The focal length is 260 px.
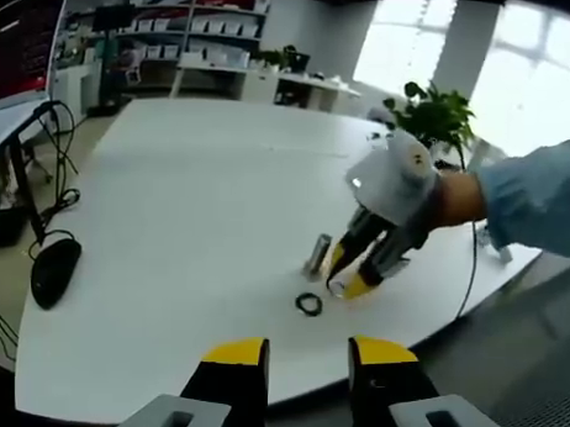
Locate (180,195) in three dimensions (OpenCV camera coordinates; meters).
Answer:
(-0.193, -0.034, 0.458)

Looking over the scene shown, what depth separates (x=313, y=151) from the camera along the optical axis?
774mm

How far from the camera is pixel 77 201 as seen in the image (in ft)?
1.234

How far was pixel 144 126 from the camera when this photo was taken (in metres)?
0.706

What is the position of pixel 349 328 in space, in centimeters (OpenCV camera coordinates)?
(8.1, 14.6, 30.2)

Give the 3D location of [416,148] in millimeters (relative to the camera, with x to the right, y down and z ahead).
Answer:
(104, -53, 187)

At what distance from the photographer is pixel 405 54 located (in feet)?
9.076

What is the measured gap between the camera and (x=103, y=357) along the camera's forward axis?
20.0 cm

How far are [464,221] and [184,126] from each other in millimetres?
781

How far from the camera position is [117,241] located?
1.100ft

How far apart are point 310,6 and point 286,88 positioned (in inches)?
88.90

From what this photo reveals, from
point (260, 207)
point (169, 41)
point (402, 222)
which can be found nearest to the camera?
point (402, 222)

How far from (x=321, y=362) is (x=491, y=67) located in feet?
10.069

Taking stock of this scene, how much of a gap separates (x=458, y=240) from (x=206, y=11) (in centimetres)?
464.6

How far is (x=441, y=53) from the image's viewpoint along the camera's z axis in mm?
2270

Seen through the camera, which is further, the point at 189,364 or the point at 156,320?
the point at 156,320

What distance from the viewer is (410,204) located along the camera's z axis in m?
0.208

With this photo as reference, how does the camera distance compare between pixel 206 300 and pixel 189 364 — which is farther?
pixel 206 300

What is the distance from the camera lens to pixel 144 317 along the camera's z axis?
25.7 centimetres

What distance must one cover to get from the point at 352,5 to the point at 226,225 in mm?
4770

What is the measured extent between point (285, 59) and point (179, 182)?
9.587 feet

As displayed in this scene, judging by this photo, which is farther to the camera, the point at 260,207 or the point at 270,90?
the point at 270,90

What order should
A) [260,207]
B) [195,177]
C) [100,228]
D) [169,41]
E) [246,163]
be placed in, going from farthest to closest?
[169,41], [246,163], [195,177], [260,207], [100,228]
